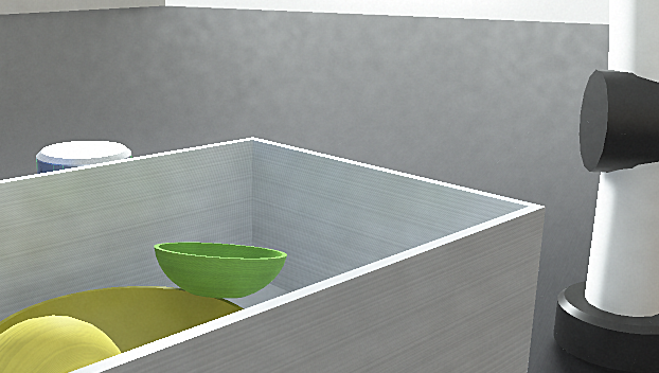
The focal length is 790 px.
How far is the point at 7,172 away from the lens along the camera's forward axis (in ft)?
3.231

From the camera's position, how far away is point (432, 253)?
1.291ft

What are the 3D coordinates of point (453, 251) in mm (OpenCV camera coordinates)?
(64, 33, 407)

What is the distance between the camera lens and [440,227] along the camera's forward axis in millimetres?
518

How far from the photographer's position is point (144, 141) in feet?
3.880

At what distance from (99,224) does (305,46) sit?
7.454ft

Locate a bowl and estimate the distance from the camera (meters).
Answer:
(219,270), 0.465 meters

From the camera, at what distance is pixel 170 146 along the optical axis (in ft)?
3.779

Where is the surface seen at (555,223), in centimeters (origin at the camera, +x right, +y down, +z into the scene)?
(23.8, 3.9, 84.4)

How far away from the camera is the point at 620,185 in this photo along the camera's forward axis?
20.30 inches

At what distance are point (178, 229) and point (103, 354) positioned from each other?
0.276 m

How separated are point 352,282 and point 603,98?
241 millimetres

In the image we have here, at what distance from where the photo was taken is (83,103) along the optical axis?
1.499m

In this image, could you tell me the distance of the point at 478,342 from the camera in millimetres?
445

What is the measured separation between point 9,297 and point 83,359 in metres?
0.220
